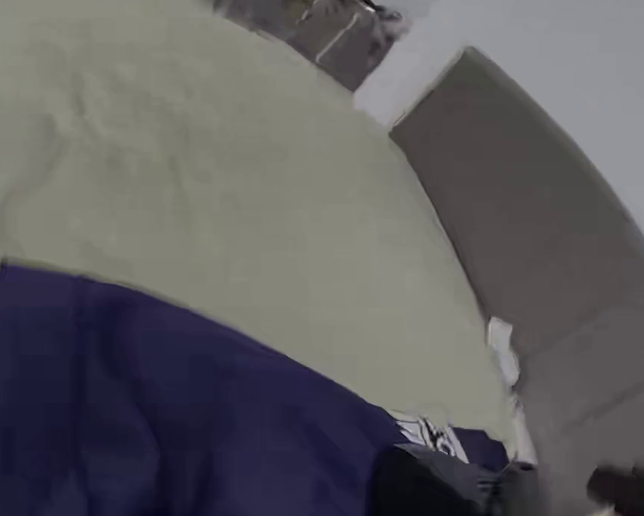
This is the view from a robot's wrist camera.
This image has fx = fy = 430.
1. Work out how much farther the surface at <48, 122> lies from the camera than the surface at <75, 331> does. (Unit: centimeters)
around 8.3 centimetres
2. Say whether the surface at <179, 280> sits closer to the lens than the surface at <247, 239> does.
yes
3. So how far is the surface at <179, 280> from the surface at <247, 239> in centimeters?
around 11.1 centimetres
